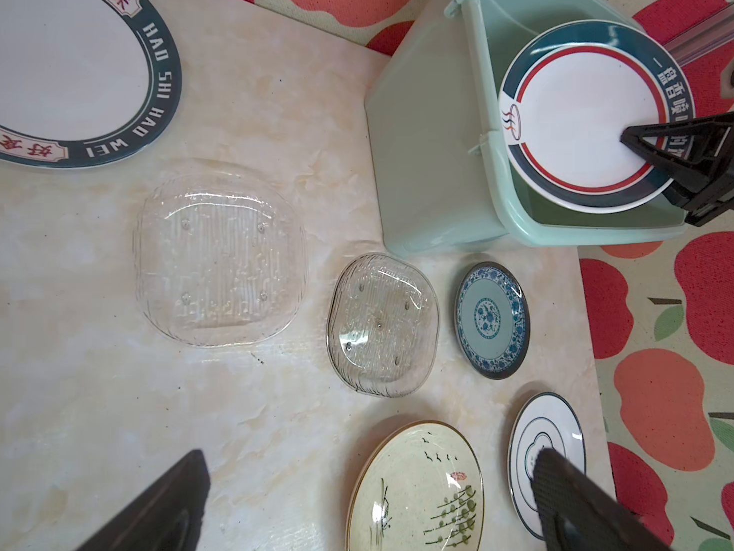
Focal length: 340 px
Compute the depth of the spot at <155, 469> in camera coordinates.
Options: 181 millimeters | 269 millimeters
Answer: 269 millimeters
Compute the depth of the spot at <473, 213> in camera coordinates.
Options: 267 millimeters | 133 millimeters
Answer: 267 millimeters
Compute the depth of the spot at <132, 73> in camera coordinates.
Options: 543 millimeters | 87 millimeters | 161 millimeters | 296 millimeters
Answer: 296 millimeters
